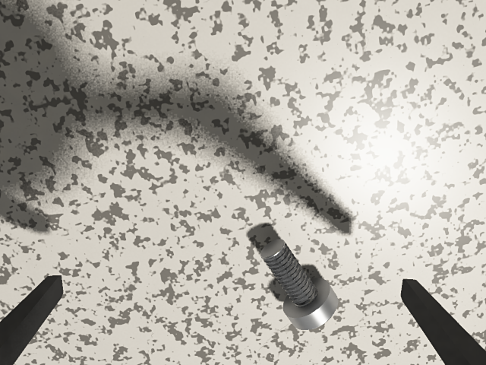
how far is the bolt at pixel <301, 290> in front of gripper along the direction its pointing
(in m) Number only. 0.015
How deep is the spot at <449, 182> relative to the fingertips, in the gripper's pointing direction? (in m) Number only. 0.027
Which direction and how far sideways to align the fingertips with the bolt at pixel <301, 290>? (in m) 0.023 right
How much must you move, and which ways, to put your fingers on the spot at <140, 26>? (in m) 0.028 left, 0.075 up, 0.024 forward
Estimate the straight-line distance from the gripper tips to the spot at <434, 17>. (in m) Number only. 0.102
